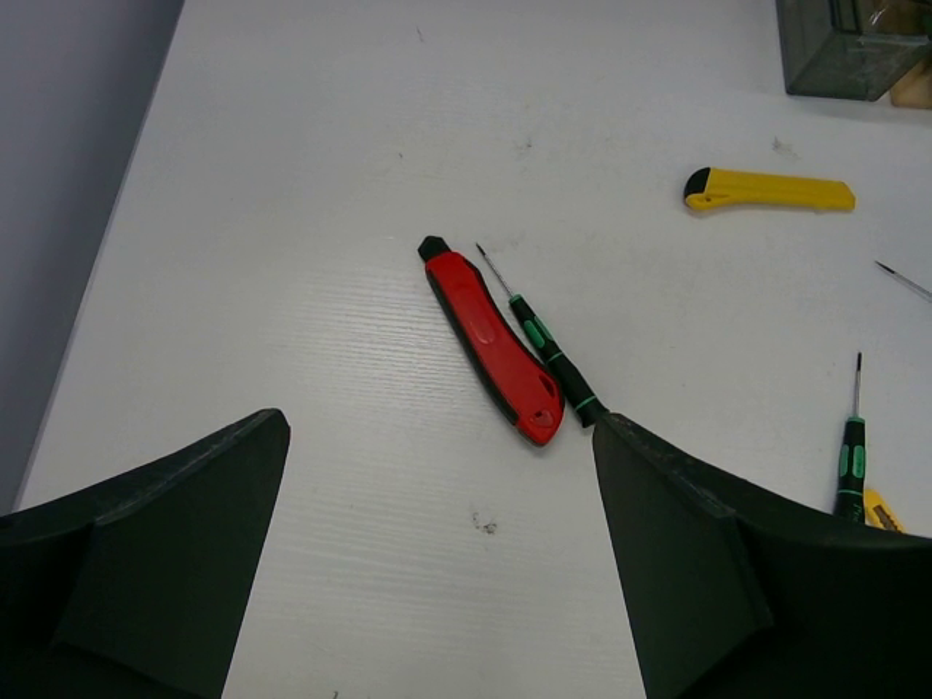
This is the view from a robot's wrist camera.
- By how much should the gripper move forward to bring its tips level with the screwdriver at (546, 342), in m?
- 0.15 m
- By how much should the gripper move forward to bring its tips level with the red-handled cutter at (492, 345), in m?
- 0.14 m
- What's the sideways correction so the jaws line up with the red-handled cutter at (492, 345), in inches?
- Right 1 in
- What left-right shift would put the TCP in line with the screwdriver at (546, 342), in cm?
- Right 6 cm
